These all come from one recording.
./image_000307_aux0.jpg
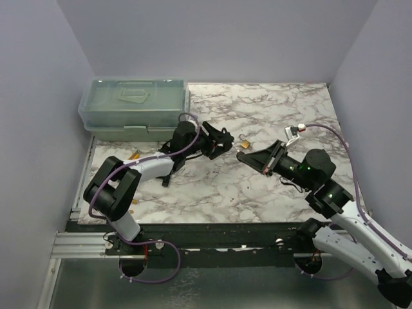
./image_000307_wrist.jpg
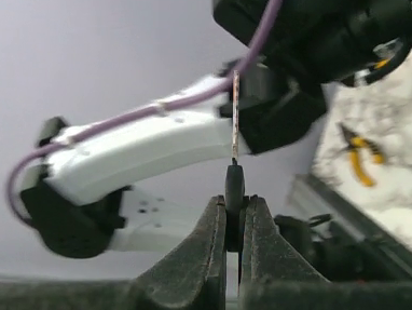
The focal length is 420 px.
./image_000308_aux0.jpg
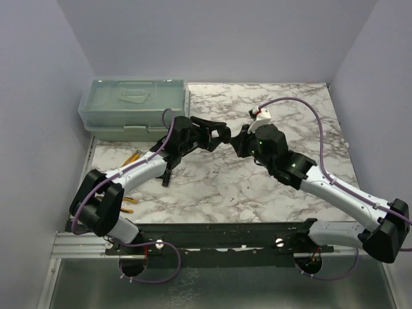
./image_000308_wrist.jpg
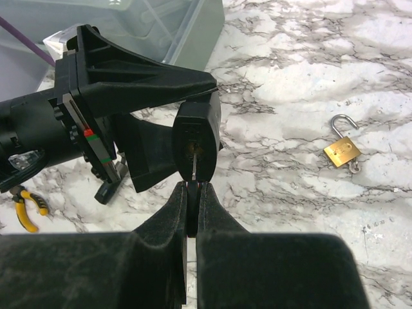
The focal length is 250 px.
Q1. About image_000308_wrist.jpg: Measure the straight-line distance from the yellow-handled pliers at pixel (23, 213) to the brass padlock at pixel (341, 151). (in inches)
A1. 22.4 inches

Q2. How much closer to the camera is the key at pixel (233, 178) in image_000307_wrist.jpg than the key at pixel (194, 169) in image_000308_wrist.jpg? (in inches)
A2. 0.8 inches

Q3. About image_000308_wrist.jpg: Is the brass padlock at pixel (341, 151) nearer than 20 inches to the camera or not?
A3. yes

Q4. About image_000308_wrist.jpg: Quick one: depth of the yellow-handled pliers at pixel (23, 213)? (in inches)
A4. 19.1 inches

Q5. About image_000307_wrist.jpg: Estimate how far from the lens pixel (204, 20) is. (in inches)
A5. 29.2 inches

